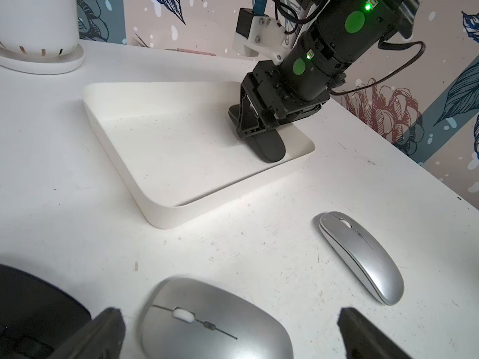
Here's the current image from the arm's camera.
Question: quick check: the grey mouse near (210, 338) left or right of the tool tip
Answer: left

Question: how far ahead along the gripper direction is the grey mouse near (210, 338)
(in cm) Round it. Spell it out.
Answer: three centimetres

